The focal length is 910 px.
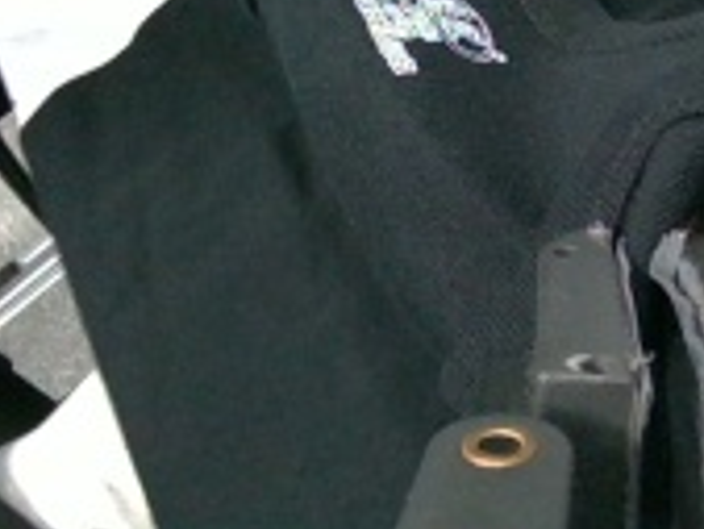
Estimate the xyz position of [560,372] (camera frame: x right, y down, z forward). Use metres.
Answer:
(0.017, 0.009, 0.074)

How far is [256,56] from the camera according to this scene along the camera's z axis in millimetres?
294

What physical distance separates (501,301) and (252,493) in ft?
0.415

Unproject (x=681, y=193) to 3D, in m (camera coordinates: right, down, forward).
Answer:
(0.035, -0.008, 0.093)

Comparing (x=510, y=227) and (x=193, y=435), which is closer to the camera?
(x=510, y=227)

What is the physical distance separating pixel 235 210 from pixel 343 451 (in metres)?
0.086

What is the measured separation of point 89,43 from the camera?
13.88 inches

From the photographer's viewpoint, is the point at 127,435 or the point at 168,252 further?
the point at 168,252

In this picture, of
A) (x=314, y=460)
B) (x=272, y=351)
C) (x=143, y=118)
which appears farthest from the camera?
(x=143, y=118)

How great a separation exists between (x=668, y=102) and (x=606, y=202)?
0.044 ft

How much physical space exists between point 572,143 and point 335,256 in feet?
0.405

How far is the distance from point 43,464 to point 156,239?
0.438 ft

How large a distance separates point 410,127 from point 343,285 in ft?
0.334

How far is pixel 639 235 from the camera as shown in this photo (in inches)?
3.77

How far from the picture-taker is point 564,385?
2.88 inches

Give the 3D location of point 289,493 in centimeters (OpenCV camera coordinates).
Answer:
(-1.3, 5.3, 21.8)

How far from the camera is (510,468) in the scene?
0.215ft

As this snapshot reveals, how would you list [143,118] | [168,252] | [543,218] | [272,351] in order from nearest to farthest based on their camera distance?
[543,218]
[272,351]
[168,252]
[143,118]

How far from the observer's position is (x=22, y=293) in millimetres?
1320

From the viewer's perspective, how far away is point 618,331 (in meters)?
0.078

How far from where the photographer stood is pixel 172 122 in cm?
30.0

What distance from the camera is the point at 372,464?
209mm

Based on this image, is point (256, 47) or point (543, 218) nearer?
point (543, 218)
